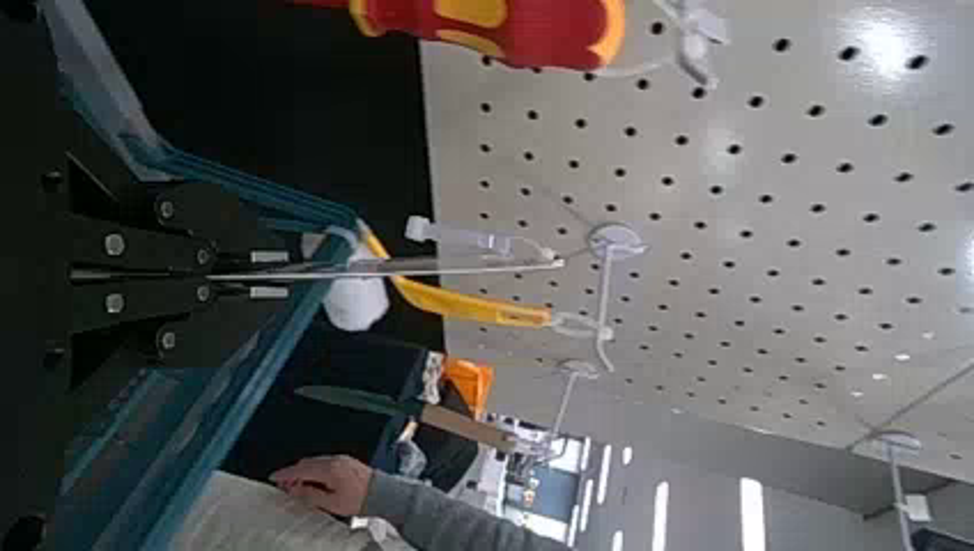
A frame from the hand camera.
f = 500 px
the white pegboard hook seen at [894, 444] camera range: 0.44 metres
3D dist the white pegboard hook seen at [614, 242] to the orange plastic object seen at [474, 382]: 1.41 metres
